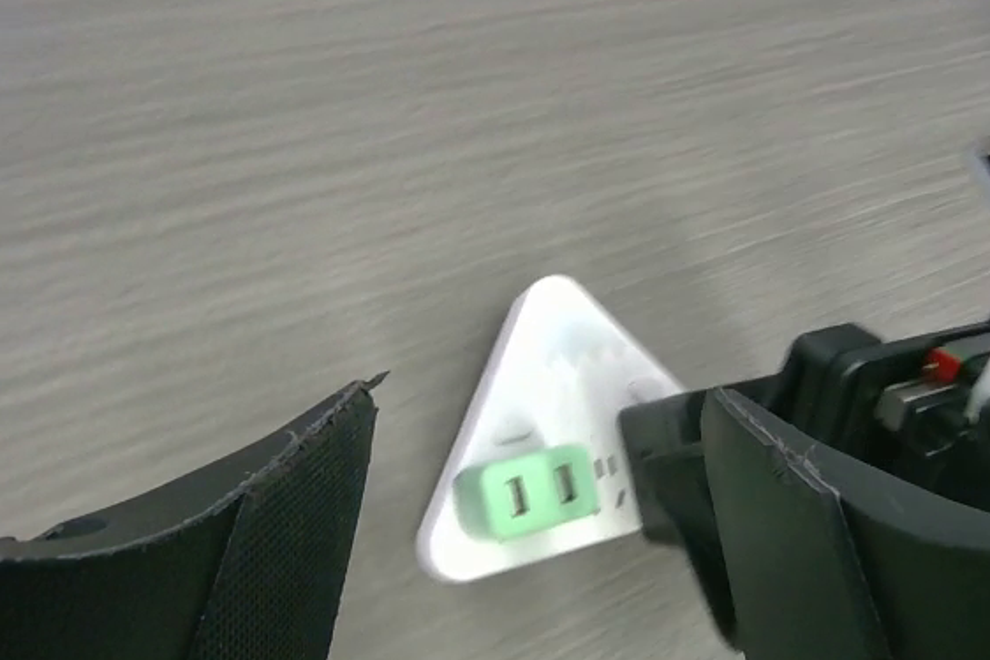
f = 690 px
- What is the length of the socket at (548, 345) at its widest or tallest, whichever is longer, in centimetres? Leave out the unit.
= 11.3
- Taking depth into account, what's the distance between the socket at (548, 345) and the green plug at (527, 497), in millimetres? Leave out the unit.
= 71
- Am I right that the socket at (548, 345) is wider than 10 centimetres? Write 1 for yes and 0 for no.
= 0
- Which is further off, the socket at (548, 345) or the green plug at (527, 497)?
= socket
